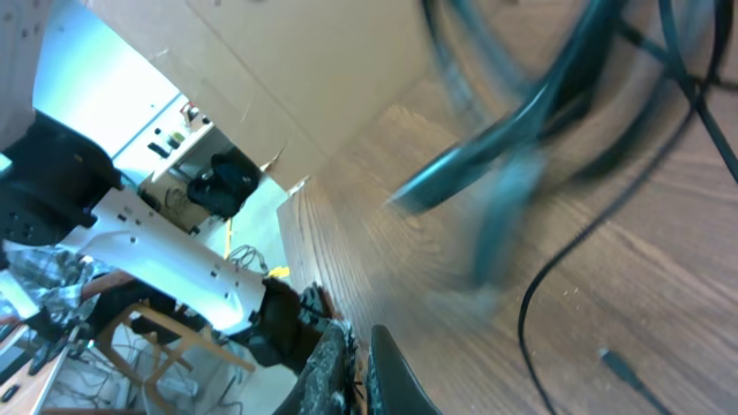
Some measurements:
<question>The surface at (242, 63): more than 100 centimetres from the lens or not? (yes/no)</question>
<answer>no</answer>
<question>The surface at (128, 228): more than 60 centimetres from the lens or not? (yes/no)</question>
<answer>no</answer>
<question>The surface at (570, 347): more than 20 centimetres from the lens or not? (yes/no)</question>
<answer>yes</answer>
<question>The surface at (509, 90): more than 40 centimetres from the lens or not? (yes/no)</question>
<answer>yes</answer>
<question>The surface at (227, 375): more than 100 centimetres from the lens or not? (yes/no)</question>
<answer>yes</answer>
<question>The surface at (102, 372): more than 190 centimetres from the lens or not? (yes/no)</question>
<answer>yes</answer>
